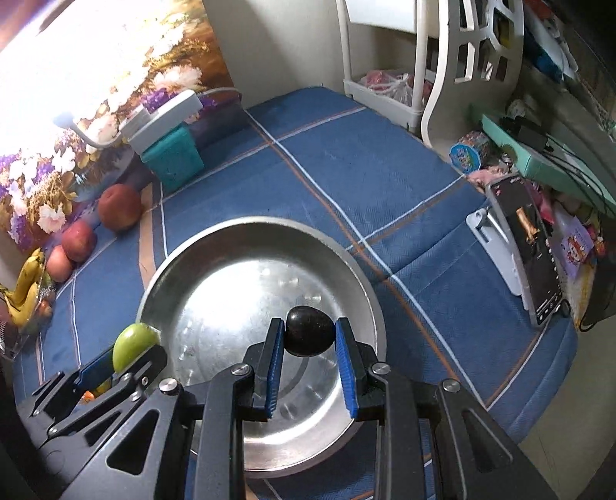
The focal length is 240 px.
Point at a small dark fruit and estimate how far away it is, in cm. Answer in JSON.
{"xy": [308, 335], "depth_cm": 11.7}
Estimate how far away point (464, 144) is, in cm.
24.8
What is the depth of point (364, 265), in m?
0.221
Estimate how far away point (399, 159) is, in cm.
28.2
